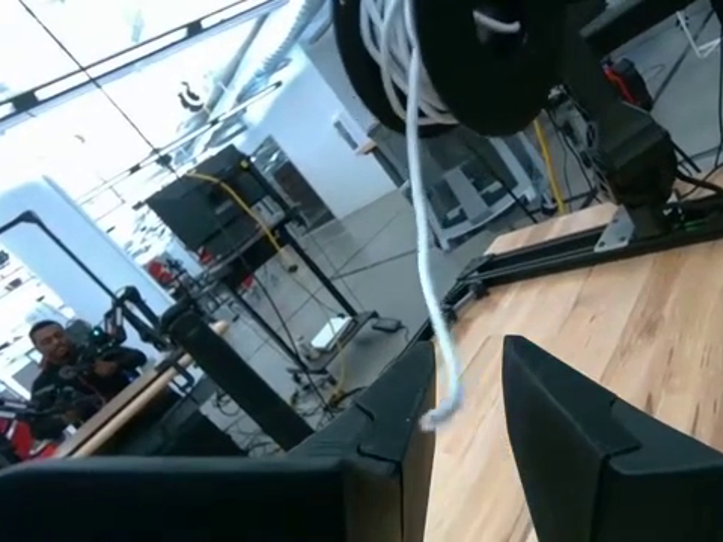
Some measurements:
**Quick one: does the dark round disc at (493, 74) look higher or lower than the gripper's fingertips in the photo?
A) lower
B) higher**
B

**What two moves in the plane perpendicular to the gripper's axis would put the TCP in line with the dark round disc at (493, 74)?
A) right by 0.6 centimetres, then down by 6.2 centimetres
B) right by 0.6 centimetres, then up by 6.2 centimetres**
B

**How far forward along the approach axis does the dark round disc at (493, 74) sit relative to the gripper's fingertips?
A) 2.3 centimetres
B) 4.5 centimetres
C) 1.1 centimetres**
B

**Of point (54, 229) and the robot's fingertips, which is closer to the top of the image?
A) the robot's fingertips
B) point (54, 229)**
B

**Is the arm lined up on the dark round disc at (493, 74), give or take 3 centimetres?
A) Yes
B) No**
B

